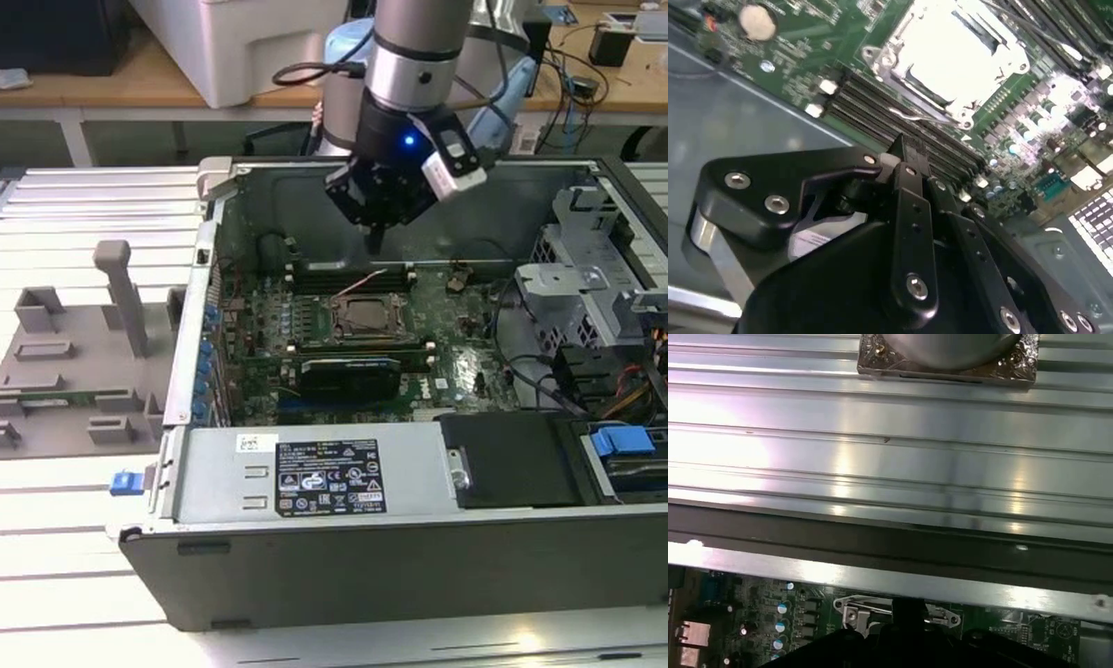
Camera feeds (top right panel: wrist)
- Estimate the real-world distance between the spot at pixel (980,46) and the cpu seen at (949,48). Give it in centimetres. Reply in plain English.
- The real-world distance between the spot at pixel (980,46) and the cpu seen at (949,48) is approximately 2.1 cm.
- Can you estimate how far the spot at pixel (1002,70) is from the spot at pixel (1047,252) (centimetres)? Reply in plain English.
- The distance from the spot at pixel (1047,252) to the spot at pixel (1002,70) is 14.9 cm.
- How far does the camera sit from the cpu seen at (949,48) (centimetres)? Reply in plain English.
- The estimated depth of the cpu seen at (949,48) from the camera is 18.1 cm.
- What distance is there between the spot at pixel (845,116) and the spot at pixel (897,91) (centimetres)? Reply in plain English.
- The real-world distance between the spot at pixel (845,116) and the spot at pixel (897,91) is approximately 4.4 cm.
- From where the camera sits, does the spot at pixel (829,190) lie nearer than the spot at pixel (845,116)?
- Yep
